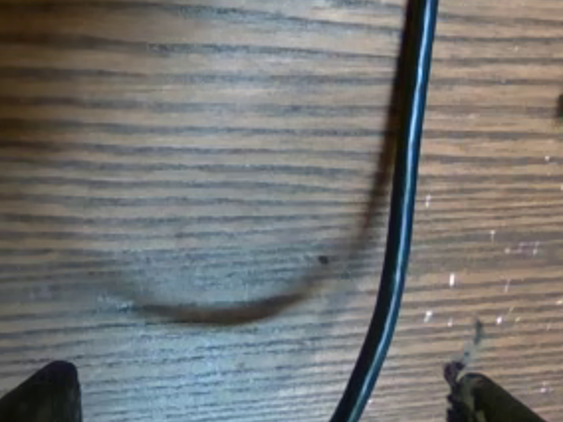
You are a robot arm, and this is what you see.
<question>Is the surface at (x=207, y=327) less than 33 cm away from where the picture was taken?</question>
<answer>Yes</answer>
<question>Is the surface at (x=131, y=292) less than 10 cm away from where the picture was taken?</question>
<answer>No</answer>
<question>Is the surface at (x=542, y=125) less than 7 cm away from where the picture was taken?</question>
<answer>No</answer>
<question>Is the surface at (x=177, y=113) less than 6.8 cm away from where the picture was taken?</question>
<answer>No</answer>
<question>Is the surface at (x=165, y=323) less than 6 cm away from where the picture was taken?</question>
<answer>No</answer>
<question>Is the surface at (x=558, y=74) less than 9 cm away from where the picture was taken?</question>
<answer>No</answer>
